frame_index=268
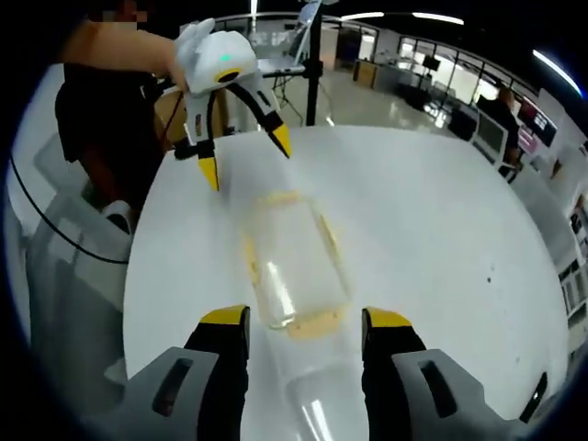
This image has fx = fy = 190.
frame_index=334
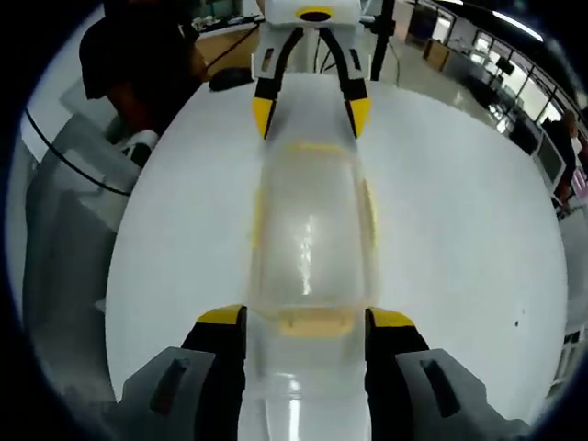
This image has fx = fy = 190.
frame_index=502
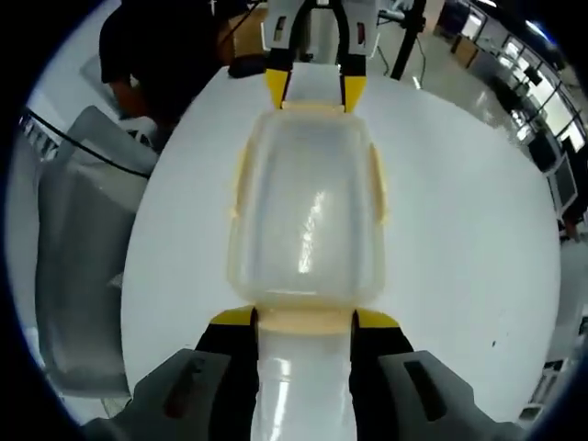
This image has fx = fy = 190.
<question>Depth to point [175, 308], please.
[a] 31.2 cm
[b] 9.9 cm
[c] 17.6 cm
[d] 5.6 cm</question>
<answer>[c] 17.6 cm</answer>
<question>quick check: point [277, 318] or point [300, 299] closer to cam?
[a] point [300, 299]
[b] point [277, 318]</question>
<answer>[b] point [277, 318]</answer>
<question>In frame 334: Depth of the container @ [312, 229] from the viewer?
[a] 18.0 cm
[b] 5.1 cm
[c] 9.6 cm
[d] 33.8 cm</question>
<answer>[a] 18.0 cm</answer>
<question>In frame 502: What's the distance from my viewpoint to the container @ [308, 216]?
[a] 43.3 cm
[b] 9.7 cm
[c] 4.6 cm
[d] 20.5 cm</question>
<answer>[d] 20.5 cm</answer>
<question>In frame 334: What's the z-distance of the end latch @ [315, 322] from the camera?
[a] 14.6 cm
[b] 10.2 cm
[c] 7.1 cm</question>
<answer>[a] 14.6 cm</answer>
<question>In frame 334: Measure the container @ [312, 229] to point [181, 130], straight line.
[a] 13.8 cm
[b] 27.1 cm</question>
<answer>[b] 27.1 cm</answer>
